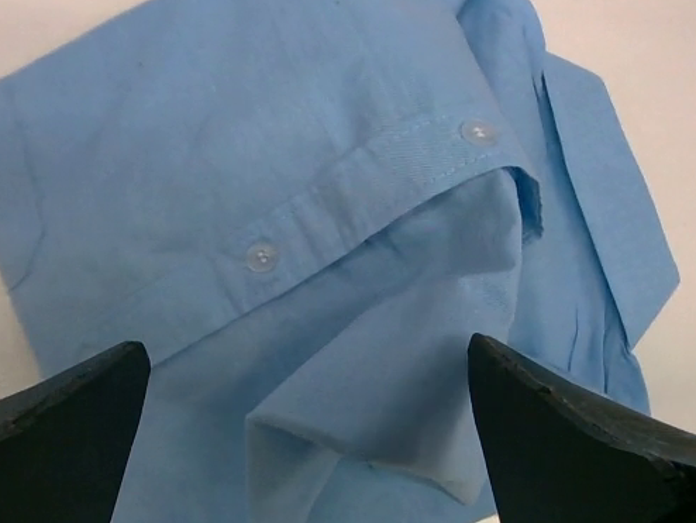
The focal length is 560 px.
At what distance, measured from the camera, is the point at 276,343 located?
22.6cm

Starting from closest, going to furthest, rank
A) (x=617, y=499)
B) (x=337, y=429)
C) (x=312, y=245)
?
(x=617, y=499) < (x=337, y=429) < (x=312, y=245)

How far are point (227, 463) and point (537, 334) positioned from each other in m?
0.15

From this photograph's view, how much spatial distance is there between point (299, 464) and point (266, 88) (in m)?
0.15

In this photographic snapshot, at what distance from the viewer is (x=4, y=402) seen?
0.319 feet

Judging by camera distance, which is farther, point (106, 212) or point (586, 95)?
point (586, 95)

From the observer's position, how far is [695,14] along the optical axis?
33.3 centimetres

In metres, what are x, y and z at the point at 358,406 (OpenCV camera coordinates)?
(0.003, 0.042, 0.161)

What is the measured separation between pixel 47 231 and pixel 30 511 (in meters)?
0.20

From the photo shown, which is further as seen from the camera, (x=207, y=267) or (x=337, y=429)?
(x=207, y=267)

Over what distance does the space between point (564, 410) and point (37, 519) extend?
0.297 ft

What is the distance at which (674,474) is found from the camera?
64mm

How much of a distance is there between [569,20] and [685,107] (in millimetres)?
83

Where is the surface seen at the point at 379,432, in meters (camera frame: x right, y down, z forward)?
(0.009, 0.049, 0.160)

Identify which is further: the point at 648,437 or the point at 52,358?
the point at 52,358

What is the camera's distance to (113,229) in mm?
246

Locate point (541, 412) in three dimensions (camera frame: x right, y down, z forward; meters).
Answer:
(0.035, 0.027, 0.100)

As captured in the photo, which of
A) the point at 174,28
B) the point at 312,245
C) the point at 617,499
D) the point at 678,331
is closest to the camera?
the point at 617,499

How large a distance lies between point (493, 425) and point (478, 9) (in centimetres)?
22.9

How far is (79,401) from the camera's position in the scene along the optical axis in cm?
10.6

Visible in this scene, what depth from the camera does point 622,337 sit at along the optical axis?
27.6cm

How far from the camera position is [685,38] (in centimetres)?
33.1

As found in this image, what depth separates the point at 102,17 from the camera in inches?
11.27
